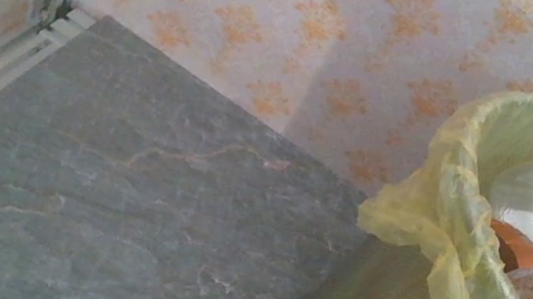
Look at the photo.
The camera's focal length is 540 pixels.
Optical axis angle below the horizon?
45 degrees.

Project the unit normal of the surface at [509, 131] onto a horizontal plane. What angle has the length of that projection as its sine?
73 degrees.

